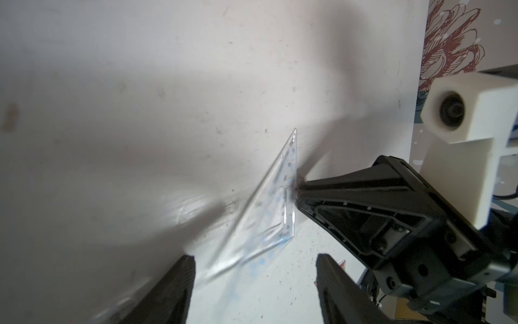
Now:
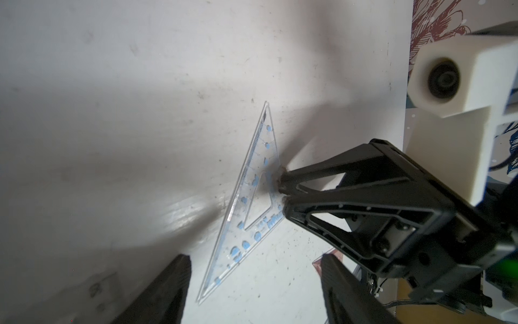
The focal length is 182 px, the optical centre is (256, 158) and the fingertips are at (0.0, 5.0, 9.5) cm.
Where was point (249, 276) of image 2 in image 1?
[254, 298]
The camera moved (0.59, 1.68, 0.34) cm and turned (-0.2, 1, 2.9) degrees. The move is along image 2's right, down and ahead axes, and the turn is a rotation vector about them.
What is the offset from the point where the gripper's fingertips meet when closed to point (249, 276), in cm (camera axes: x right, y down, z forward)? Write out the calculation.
Match in image 1: (254, 298)
Lens distortion: small, but non-square pixels can throw off triangulation
Depth by eye ≈ 13.4 cm
Right of the camera ≈ -0.5 cm
Down from the camera ≈ 8.2 cm
Offset = (right, down, depth) − fingertips = (-0.5, 8.2, 13.4) − (0.0, 5.0, 9.5) = (-0.5, 3.2, 3.9) cm
Between the fingers? no
